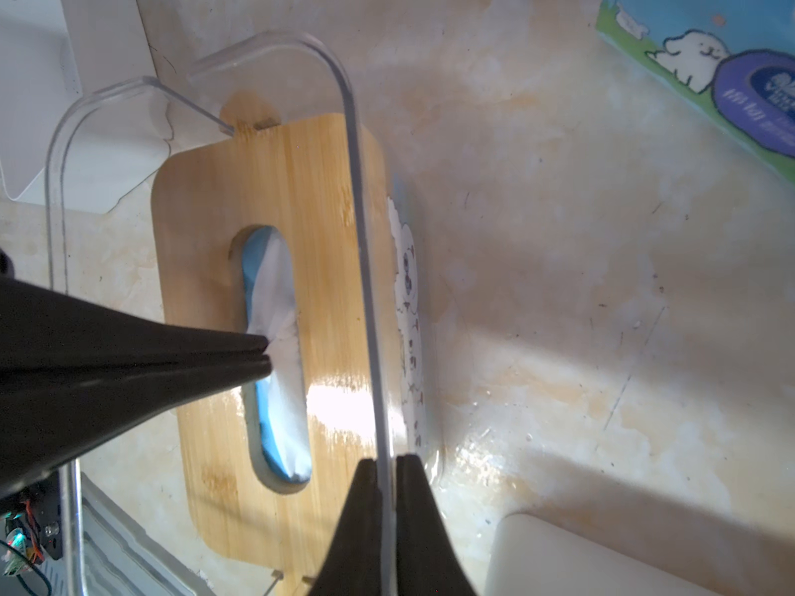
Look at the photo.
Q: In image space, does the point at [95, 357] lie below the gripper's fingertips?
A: no
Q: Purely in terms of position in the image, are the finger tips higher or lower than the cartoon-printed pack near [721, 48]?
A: lower
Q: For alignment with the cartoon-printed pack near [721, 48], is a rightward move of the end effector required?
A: yes
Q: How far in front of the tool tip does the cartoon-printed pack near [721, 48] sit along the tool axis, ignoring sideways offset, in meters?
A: 0.060
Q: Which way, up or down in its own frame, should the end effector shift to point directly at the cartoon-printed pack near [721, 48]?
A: up
